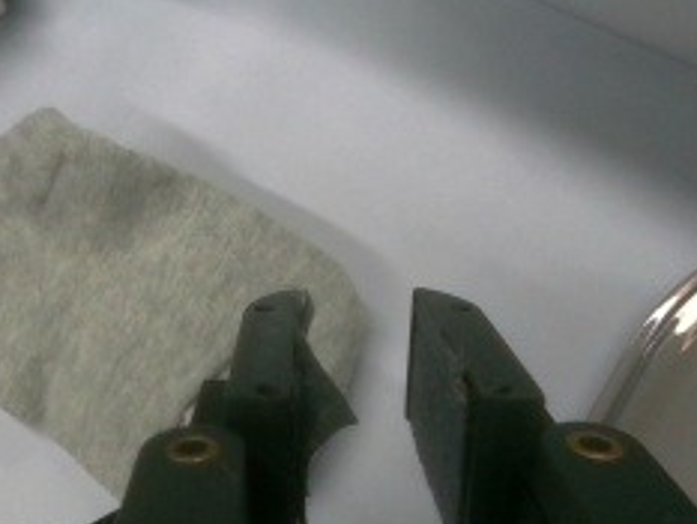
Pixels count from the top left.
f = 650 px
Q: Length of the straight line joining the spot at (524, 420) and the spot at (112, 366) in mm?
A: 123 millimetres
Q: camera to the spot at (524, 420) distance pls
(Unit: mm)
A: 73 millimetres
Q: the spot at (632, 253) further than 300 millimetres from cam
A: Nope
